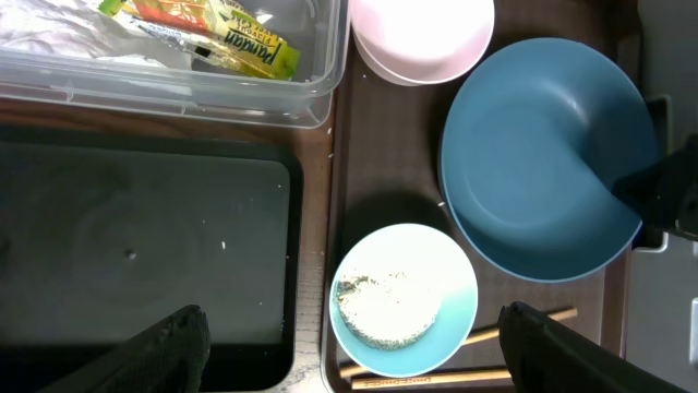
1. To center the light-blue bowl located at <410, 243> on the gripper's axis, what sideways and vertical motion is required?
5.1 centimetres right, 10.0 centimetres down
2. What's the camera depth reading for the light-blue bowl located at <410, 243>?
30.7 centimetres
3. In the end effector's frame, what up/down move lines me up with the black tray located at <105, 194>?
5.0 centimetres down
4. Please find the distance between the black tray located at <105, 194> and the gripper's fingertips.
27.3 centimetres
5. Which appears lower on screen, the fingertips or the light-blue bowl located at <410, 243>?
the fingertips
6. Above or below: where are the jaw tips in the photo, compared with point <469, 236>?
below
